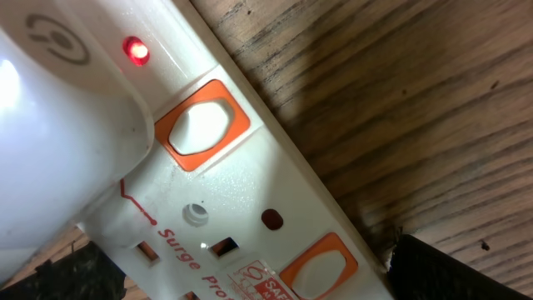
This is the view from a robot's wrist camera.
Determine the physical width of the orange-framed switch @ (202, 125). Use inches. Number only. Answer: 0.6
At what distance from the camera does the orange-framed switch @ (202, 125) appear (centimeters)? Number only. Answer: 6.9
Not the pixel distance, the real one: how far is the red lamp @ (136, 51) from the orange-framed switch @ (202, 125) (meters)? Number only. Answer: 0.023
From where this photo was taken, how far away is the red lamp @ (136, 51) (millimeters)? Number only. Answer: 64
